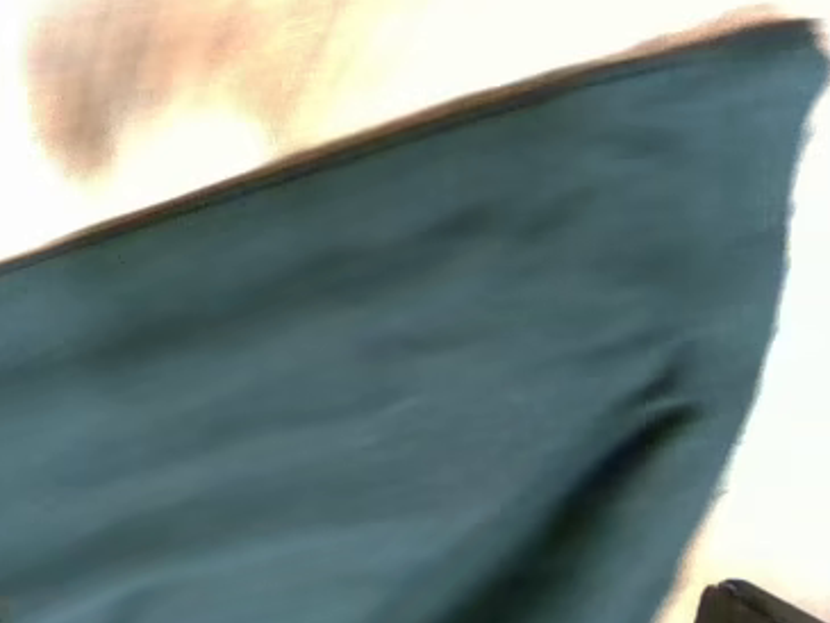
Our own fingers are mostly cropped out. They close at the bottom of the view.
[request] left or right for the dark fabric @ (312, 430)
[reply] left
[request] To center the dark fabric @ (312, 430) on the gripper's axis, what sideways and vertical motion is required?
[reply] left 0.4 in, then down 1.8 in
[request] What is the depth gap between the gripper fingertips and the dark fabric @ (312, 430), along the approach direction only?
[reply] 4.8 in
